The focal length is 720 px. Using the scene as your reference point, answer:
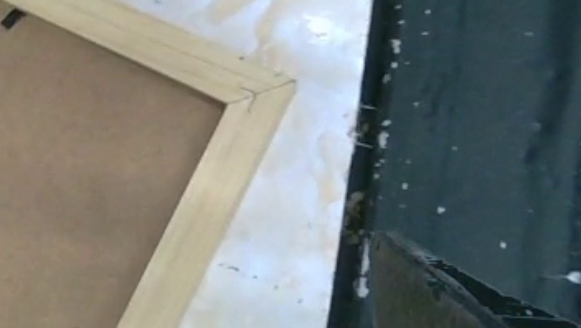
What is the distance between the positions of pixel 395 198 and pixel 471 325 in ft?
0.397

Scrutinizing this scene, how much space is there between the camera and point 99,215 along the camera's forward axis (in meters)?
0.223

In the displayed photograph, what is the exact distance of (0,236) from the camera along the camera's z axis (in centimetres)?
22.4

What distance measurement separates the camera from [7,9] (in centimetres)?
23.3

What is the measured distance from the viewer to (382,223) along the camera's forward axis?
225 millimetres

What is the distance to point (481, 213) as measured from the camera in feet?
0.733

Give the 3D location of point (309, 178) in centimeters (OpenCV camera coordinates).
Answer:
(0.5, 0.5, 22.8)

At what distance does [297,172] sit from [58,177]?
0.254 ft

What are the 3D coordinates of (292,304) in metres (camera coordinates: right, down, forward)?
(0.000, 0.043, 0.224)

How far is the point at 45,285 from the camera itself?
22.1cm

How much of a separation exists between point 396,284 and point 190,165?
104 mm

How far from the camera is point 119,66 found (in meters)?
0.228

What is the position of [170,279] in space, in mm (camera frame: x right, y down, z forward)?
(-38, 36, 222)

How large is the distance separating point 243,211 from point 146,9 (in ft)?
0.249

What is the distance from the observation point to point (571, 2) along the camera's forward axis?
227 mm

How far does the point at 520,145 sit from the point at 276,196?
0.073 meters

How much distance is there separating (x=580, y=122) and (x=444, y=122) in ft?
0.122

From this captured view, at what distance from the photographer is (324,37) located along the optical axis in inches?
9.17
